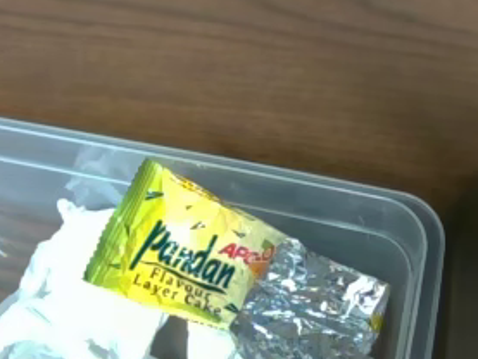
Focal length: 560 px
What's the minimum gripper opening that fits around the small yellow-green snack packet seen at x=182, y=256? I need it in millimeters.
64 mm.
